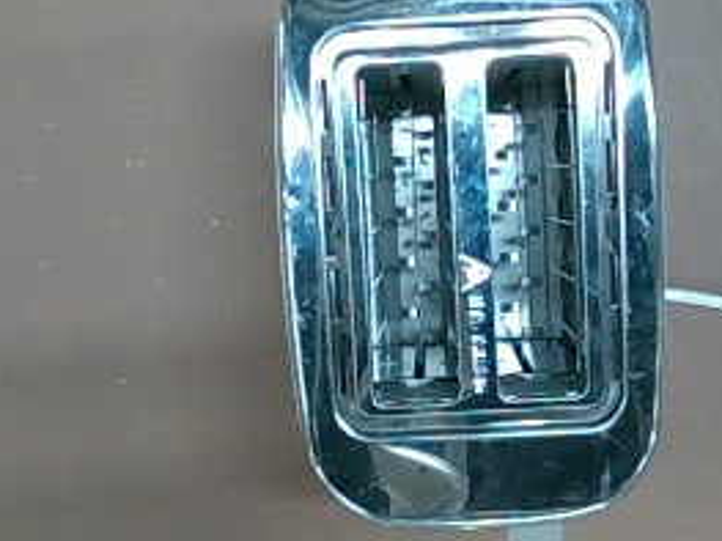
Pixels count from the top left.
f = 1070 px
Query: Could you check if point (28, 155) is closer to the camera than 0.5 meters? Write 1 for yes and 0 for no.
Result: 0
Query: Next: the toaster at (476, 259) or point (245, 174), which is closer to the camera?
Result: the toaster at (476, 259)
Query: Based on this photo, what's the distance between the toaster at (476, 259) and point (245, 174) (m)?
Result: 0.217 meters
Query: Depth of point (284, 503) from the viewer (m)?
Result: 0.632 meters
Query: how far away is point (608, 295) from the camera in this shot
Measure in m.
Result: 0.430 meters
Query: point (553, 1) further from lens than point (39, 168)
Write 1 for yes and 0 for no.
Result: 0
